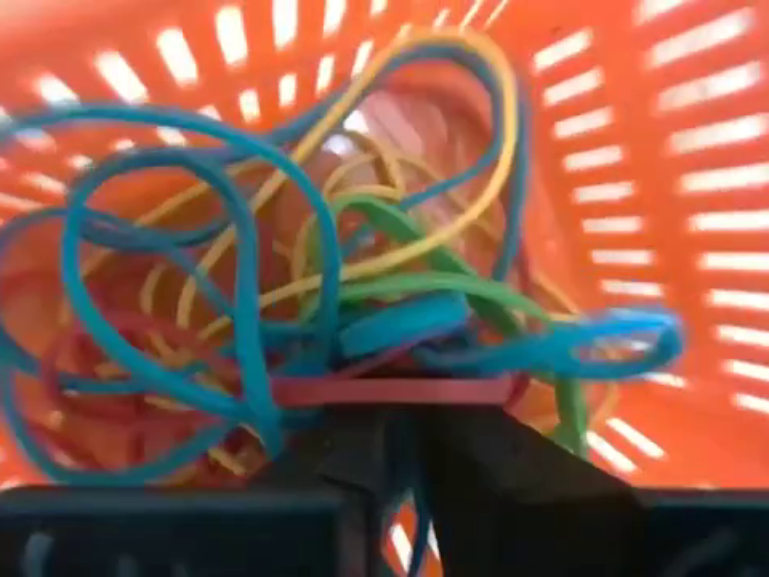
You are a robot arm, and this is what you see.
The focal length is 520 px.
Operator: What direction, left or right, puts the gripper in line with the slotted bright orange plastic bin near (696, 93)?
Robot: right
